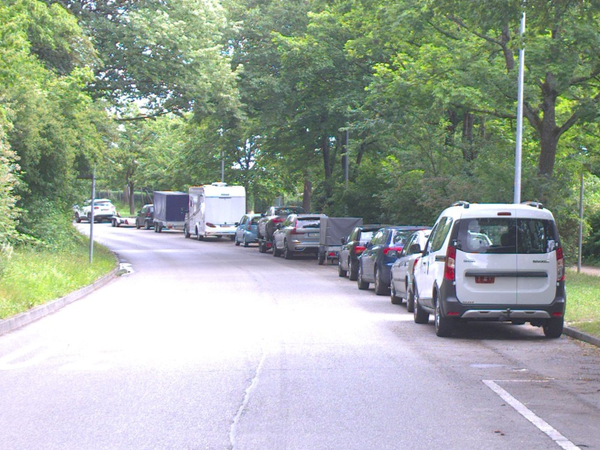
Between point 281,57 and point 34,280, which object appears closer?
point 34,280

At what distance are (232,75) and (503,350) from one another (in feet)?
109

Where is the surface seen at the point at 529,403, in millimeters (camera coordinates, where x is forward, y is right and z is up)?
(13675, 1979, -1528)

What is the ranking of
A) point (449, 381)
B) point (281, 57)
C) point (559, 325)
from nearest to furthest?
point (449, 381) → point (559, 325) → point (281, 57)

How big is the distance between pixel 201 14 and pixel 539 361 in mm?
33774

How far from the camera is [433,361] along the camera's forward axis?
17.8m

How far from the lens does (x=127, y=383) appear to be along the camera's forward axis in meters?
14.9

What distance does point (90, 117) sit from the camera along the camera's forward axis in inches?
1557

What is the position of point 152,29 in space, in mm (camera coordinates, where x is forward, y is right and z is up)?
(47580, -4416, 5799)

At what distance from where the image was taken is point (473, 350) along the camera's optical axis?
1934 centimetres

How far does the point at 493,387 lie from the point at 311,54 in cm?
3816

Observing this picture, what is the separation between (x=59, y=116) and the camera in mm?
36762

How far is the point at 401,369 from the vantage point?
16660 millimetres

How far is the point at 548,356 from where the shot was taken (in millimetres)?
18622

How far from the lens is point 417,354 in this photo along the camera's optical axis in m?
18.6

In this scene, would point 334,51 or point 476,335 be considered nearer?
point 476,335

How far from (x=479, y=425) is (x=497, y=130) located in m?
33.8

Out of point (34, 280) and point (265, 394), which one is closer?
point (265, 394)

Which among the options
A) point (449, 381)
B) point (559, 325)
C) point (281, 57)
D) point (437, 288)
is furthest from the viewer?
point (281, 57)

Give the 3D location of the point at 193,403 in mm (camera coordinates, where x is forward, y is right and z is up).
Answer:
(13333, -889, -1488)

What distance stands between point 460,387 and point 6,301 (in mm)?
9848

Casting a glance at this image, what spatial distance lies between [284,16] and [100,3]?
1116 centimetres

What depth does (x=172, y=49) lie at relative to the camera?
47.9 metres
